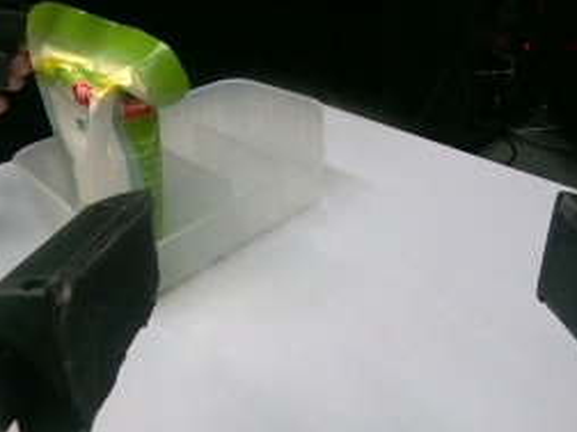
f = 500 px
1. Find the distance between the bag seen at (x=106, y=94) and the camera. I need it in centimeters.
~31.3 cm.
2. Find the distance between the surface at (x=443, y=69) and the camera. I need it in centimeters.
~161.5 cm.
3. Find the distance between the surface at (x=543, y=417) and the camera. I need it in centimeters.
~27.8 cm.
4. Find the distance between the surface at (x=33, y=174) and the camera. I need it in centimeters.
~39.6 cm.
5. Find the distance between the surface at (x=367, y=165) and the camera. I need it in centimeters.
~53.5 cm.
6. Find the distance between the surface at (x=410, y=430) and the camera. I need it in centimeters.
~27.7 cm.
